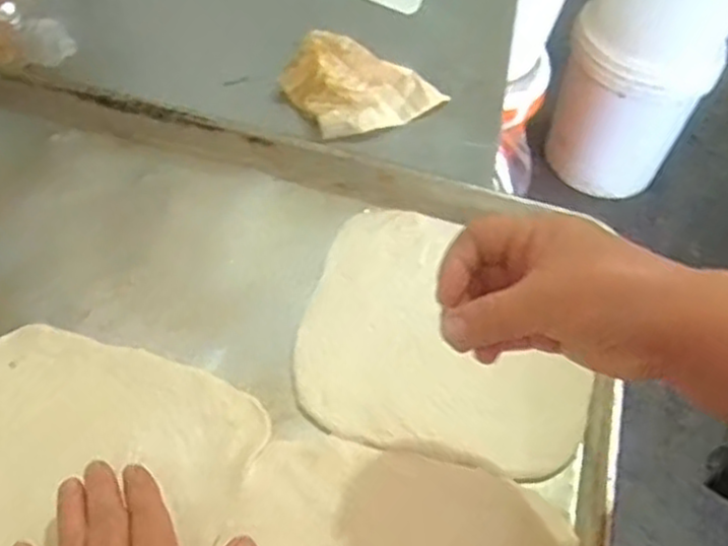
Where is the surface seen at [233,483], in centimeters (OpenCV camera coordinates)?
(-7.5, 12.0, 44.4)

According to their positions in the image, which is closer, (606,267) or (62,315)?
(606,267)

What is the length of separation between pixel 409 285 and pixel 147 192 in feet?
0.673

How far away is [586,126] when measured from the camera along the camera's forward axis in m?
1.691

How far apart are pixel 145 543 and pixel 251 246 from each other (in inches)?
9.42

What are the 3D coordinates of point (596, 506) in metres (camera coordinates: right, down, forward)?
(0.129, 0.130, 0.434)

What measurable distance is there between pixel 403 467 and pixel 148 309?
195mm

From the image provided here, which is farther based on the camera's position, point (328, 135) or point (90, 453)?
point (328, 135)

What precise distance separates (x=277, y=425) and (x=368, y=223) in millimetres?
169

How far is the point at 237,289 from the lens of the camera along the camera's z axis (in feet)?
1.719

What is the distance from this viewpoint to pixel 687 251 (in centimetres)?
186.7

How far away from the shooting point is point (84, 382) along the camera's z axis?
1.537 ft

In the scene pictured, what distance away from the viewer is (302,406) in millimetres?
477

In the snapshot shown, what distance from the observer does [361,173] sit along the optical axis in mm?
578

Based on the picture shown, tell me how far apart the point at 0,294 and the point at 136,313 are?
91 millimetres

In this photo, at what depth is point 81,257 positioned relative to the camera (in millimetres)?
532

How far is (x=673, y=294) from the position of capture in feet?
1.133

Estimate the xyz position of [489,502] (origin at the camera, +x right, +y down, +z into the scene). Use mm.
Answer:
(72, 131, 446)

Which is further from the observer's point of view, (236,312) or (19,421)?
(236,312)

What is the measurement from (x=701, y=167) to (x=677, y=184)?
10.0 cm

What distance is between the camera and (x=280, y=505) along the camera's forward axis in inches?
17.23

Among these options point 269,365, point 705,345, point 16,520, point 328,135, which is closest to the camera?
point 705,345

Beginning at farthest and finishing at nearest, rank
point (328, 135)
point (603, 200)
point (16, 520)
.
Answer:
point (603, 200), point (328, 135), point (16, 520)
